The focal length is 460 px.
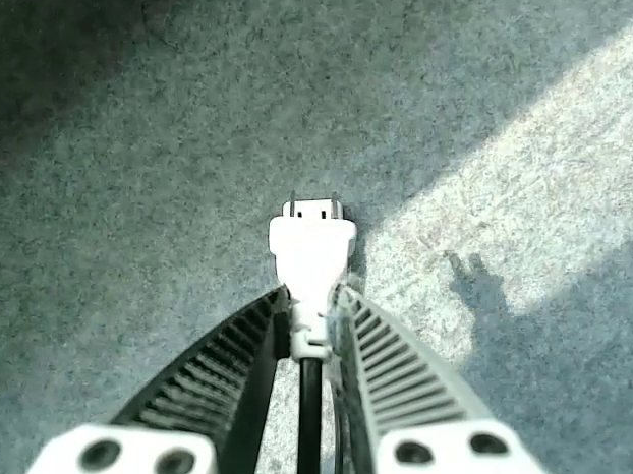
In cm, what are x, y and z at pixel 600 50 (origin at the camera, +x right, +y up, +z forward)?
(14.9, 9.8, 24.0)

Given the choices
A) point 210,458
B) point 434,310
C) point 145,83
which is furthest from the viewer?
point 145,83

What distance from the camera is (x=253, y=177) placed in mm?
259

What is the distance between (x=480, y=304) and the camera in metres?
0.24

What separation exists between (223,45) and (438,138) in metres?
0.13

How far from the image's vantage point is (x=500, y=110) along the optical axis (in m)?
0.24

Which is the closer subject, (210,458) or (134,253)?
(210,458)

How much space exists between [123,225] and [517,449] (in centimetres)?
24.4

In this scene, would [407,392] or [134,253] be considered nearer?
[407,392]

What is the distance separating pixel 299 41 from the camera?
262 millimetres

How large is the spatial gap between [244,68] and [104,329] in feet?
0.55

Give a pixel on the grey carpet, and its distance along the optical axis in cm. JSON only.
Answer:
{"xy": [147, 143], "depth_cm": 26.8}

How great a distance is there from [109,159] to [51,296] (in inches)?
3.40

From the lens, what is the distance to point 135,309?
262mm

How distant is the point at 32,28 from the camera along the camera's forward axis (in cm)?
28.4

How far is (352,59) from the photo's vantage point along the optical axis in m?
0.26

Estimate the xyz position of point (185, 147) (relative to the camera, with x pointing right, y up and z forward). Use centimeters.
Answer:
(-7.5, 5.1, 26.5)

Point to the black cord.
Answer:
(309, 419)

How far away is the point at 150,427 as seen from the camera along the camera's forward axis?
0.264 ft
